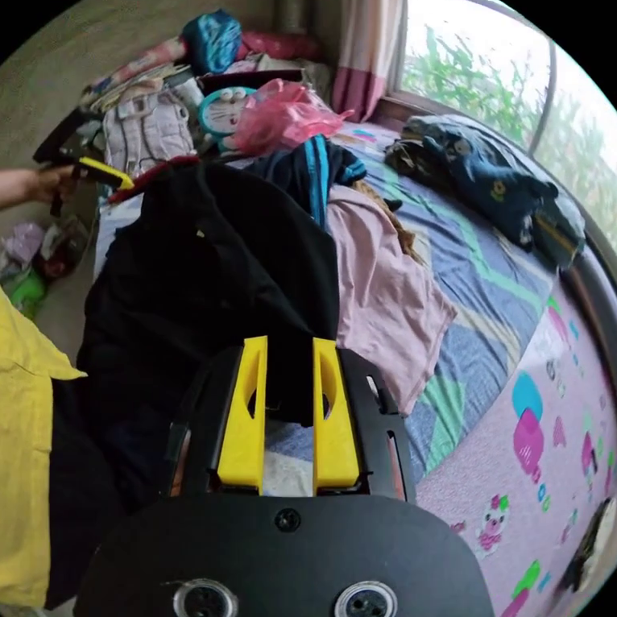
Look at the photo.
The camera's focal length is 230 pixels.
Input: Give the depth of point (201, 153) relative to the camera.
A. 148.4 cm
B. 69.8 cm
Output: B.
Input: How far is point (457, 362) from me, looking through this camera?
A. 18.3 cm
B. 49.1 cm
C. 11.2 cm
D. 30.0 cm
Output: D.
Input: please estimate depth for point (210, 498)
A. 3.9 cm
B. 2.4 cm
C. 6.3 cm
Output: A.
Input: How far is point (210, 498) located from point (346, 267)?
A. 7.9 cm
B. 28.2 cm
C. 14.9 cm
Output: B.
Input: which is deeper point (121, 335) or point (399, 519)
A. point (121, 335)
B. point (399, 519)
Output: A.
